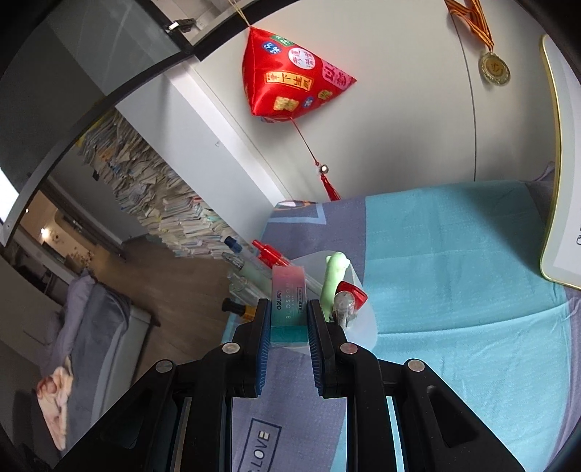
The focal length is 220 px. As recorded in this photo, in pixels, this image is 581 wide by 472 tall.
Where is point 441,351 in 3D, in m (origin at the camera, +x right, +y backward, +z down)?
(0.136, -0.150, 0.092)

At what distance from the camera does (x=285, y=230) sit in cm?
34.1

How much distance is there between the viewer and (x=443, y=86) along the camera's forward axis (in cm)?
25.1

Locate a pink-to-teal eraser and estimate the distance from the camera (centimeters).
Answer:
[288,301], 12.1 centimeters

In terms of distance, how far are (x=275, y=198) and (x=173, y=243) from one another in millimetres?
1068

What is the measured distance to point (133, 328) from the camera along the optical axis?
105.5 centimetres

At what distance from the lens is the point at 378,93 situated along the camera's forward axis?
0.320 meters

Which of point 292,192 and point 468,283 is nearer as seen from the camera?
point 468,283

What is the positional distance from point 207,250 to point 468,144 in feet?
4.273

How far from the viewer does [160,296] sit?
1455mm

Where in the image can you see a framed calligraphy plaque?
(561, 174)

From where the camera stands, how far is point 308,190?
613 millimetres

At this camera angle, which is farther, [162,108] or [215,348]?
[162,108]

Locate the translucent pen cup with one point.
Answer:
(358, 323)

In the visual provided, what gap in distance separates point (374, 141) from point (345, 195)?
188mm

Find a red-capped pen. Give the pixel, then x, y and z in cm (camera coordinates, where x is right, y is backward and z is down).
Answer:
[271,252], at (-1.3, -16.4, 0.3)

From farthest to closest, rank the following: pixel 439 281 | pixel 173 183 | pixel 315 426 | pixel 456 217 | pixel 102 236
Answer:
pixel 102 236 → pixel 173 183 → pixel 456 217 → pixel 439 281 → pixel 315 426

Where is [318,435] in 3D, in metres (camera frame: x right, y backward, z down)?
(0.028, -0.157, 0.179)

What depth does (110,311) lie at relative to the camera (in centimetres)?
95.4

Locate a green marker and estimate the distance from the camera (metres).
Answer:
(334,280), 0.142 metres

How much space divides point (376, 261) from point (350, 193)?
376mm

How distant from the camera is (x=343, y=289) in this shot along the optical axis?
0.454 feet
